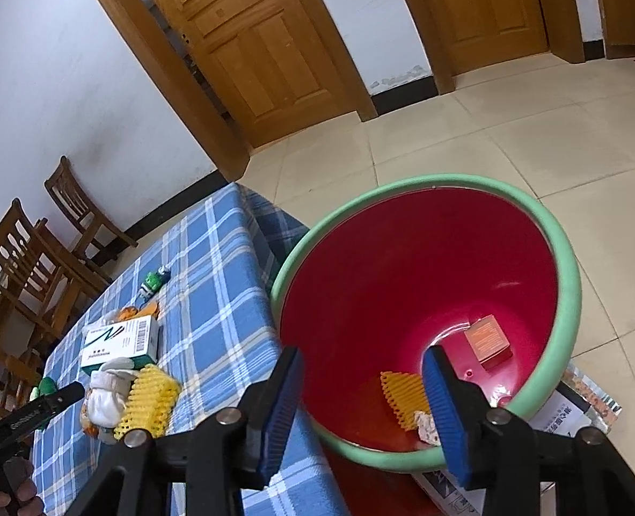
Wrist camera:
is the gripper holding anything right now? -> No, the jaws are open and nothing is gripped between them.
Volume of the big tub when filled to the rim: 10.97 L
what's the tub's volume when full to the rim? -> It's 10.97 L when filled to the rim.
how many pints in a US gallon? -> 8 pints
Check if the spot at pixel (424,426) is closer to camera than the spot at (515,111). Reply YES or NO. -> YES
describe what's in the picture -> A gripper with open black jaws is over a big red tub with a green rim that has a few small items inside, next to a table with a blue checked cloth holding a box, a yellow bumpy cloth and other small things, with wooden chairs and doors behind.
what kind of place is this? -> It's an indoor room with a pale tiled floor, white walls and wooden doors.
